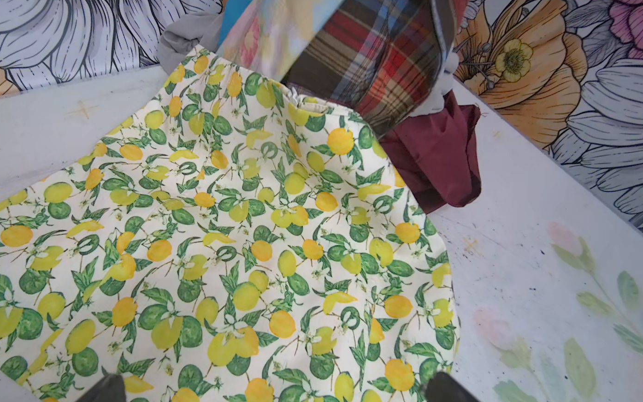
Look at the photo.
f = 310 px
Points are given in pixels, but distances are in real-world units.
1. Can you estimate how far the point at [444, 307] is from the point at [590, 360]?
Looks like 175 mm.
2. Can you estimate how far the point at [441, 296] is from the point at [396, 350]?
Looks like 63 mm.
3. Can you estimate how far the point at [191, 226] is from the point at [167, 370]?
Looks like 115 mm.
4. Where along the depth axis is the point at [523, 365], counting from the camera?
About 322 mm.
